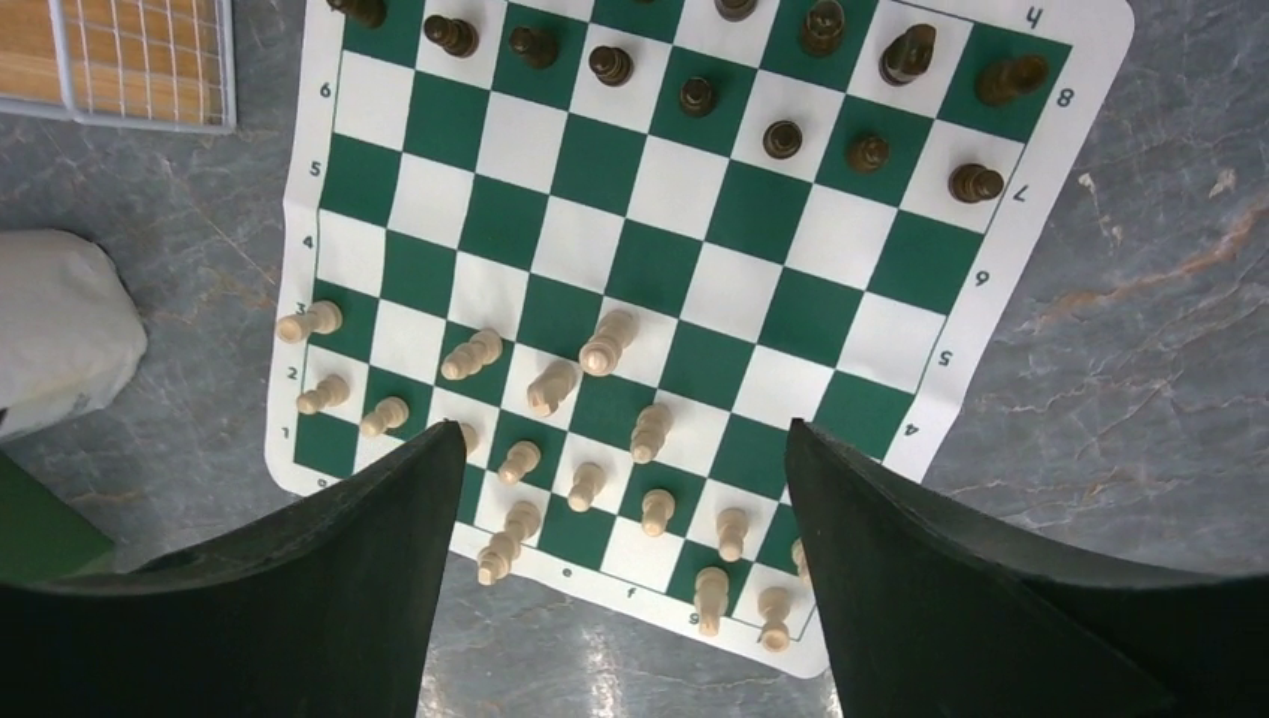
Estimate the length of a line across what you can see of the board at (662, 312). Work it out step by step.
True size ~ 34.2 cm
Opposite edges: (281, 281), (986, 340)
Apparent size = sqrt((986 - 281)**2 + (340 - 281)**2) = 707 px
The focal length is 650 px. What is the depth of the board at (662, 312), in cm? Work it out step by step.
Depth = focal length * true size / apparent size = 650 * 34.2 / 707 = 31.4 cm
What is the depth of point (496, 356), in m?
0.32
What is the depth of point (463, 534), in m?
0.36
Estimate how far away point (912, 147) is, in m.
0.26
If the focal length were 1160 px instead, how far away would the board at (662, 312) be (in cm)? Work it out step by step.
Depth = focal length * true size / apparent size = 1160 * 34.2 / 707 = 56.1 cm
